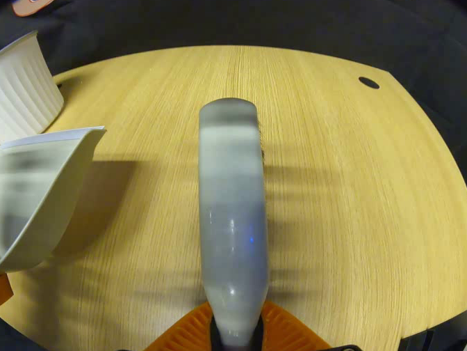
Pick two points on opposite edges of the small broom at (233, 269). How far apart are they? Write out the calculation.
Actual span ≈ 3.2 cm
Edge pixels: (202, 270), (268, 268)
Span in the image = √((268 − 202)² + (270 − 268)²) = 66 px
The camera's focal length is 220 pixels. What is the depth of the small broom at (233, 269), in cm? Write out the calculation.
Depth = focal length × actual span ÷ span in the image = 220 × 3.2 ÷ 66 = 10.7 cm
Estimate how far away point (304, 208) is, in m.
0.190
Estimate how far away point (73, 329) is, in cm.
13.4
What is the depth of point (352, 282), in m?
0.158
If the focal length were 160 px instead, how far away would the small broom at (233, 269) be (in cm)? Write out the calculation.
Depth = focal length × actual span ÷ span in the image = 160 × 3.2 ÷ 66 = 7.8 cm
